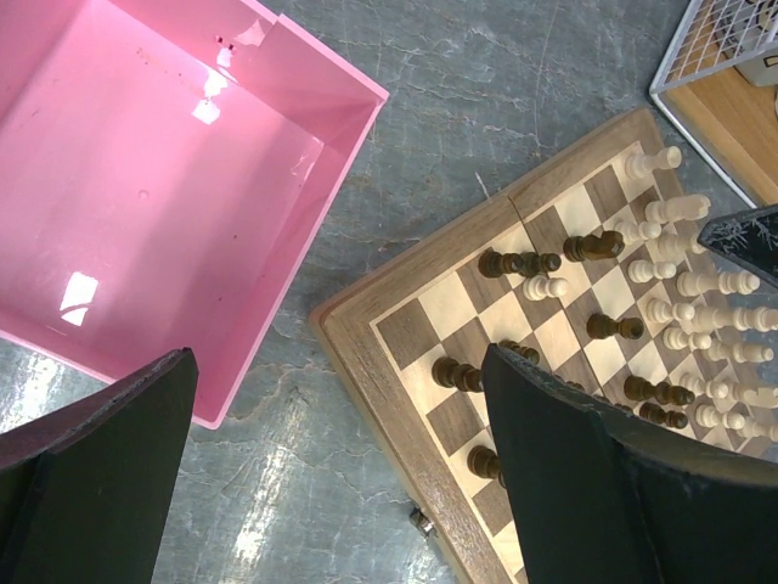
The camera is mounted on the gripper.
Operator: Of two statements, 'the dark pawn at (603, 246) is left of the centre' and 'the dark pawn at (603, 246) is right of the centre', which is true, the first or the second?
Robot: the second
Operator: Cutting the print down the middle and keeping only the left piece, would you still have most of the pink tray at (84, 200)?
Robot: yes
